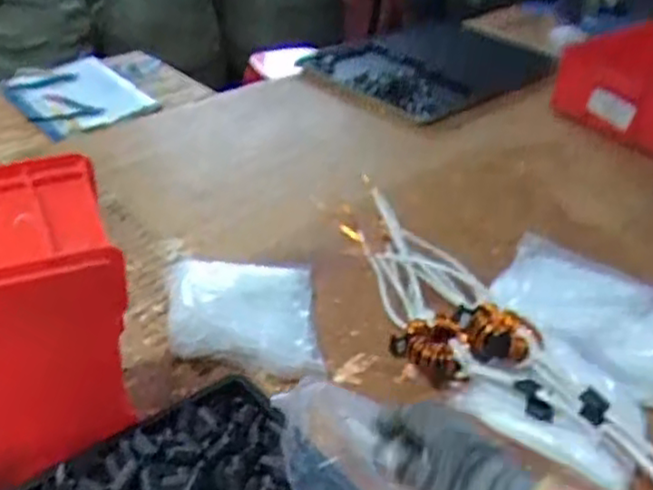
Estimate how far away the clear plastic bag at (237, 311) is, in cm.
86.4
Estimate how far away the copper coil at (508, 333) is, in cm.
86.4
